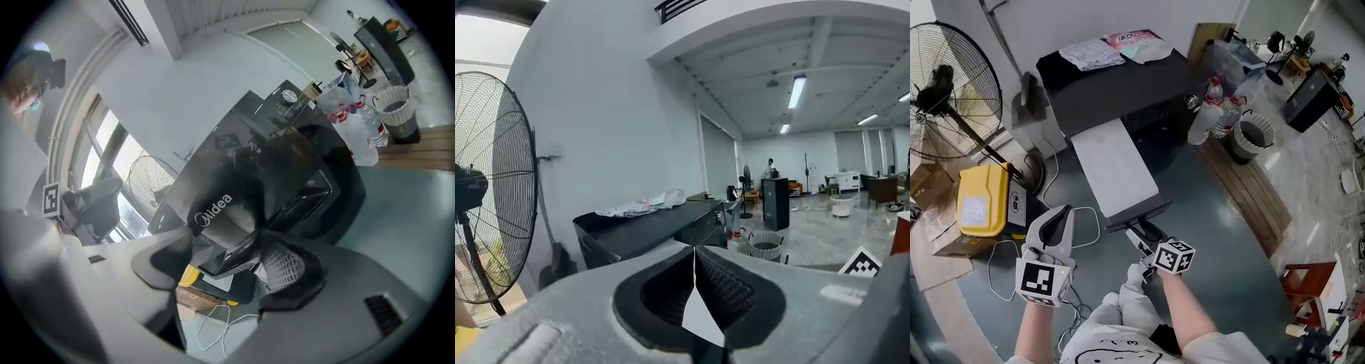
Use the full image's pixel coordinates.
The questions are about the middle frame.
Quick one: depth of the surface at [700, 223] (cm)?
52.1 cm
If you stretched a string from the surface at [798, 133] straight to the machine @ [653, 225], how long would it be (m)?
5.985 m
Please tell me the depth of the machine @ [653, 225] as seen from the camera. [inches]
19.2 in
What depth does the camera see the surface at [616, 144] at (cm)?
106.0 cm
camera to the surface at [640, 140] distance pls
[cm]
126.9 cm
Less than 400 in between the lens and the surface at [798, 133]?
yes
